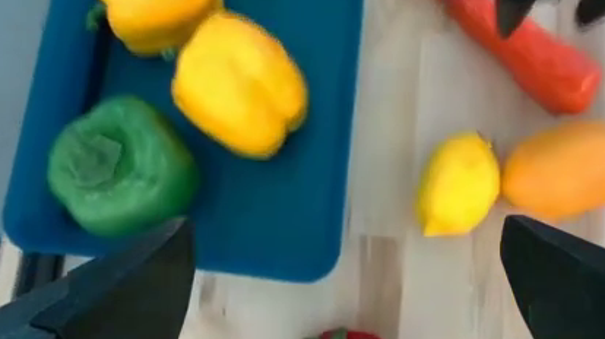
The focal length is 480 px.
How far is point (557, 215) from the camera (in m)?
0.27
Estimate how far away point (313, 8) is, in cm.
34.5
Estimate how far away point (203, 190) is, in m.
0.32
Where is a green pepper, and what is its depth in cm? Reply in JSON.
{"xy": [119, 165], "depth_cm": 24.9}
